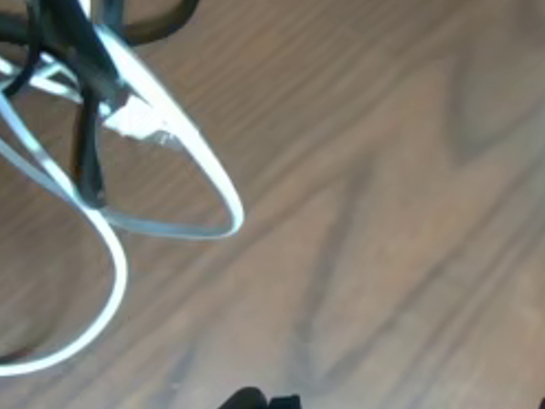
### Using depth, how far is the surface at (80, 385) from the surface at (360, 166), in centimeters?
14.3

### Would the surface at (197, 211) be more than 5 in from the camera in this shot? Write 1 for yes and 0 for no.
1

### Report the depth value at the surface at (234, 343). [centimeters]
28.8

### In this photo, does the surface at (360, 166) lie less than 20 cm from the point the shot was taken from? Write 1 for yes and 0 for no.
0

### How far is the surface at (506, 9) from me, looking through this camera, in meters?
0.378

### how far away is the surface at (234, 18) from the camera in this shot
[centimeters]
31.5

